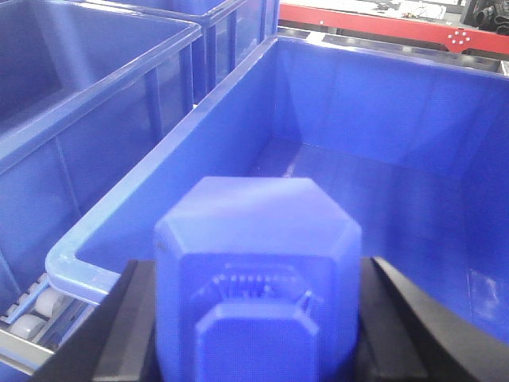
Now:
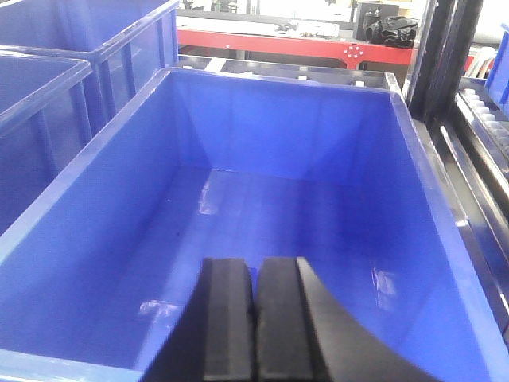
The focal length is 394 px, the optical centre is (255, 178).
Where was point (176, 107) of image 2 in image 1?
[276, 77]
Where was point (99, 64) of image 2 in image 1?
[207, 28]
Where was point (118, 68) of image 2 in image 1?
[220, 34]
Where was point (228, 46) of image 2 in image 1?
[322, 22]
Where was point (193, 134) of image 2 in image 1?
[289, 105]
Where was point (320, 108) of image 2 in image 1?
[432, 90]
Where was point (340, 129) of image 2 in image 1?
[451, 115]
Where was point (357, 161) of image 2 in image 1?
[464, 152]
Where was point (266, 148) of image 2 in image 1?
[362, 128]
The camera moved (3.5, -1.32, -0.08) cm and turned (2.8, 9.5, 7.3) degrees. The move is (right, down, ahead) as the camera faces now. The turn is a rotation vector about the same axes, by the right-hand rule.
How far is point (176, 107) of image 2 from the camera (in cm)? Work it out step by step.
Match in image 1: (276, 77)
Lens distortion: small
Corrected for the turn = (276, 77) rotated by (-2.8, -9.5, -7.3) degrees = (199, 99)
Parallax in x = 199 − 176 = 23 px
Pixels from centre = 199 − 255 = -56 px
Depth = (focal length × move right − pixels from centre × move ahead) / parallax = (394 × 3.5 − (-56) × (-0.08)) / 23 = (1379 − 4.48) / 23 = 1374.52 / 23 = 59.8 cm
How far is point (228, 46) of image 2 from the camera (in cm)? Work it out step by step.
Match in image 1: (322, 22)
Lens distortion: small
Corrected for the turn = (322, 22) rotated by (-2.8, -9.5, -7.3) degrees = (237, 42)
Parallax in x = 237 − 228 = 9 px, too small to triangulate
Estimated depth ≈ 161.5 cm
